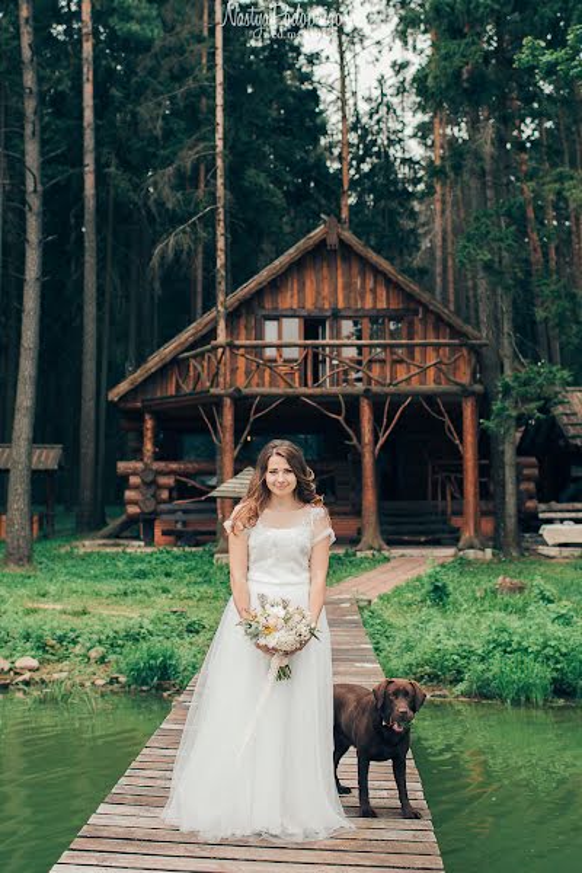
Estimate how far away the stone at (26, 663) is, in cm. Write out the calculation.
Edge pixels: (13, 664), (39, 663)
True size ≈ 29.2 cm
Apparent size = √((39 − 13)² + (664 − 663)²) = 26 px
Focal length ≈ 880 px
Distance from the camera = focal length × true size ÷ apparent size = 880 × 29.2 ÷ 26 = 988.3 cm
